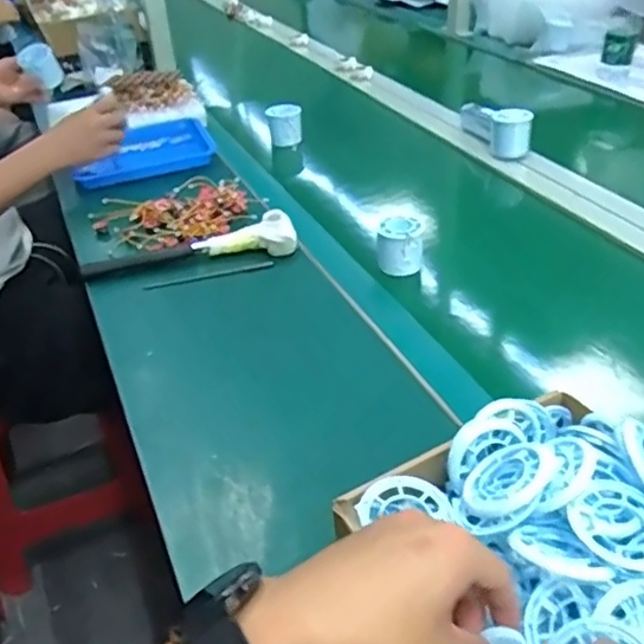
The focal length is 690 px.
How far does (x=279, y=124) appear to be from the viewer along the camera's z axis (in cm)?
113.5

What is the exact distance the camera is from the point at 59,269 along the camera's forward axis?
3.812ft

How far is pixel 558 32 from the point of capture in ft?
4.82

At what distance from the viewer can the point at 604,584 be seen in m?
0.36

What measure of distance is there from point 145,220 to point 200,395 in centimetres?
23.8

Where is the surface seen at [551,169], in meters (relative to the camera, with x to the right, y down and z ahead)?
(0.349, -0.232, 1.050)

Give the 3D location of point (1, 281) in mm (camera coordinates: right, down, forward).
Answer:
(-504, -64, 1088)

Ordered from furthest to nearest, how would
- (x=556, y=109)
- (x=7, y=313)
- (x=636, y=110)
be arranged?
(x=556, y=109)
(x=636, y=110)
(x=7, y=313)

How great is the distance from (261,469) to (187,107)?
64.5 cm

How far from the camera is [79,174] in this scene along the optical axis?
1.02 m

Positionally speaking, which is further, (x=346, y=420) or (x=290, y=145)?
(x=290, y=145)

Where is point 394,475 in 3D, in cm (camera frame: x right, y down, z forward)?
(4.6, 9.8, 44.0)

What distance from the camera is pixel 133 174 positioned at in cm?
105.9

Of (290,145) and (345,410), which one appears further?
(290,145)

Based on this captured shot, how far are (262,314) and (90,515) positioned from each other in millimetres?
830

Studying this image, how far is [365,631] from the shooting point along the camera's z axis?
0.968 feet

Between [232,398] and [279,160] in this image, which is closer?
[232,398]

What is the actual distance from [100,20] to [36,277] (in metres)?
0.58

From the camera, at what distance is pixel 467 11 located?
1.71m

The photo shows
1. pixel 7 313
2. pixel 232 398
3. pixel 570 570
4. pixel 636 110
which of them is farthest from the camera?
pixel 636 110

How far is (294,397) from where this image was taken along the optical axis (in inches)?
35.33

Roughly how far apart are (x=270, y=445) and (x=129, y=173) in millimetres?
472

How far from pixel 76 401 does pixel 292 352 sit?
49.9 cm
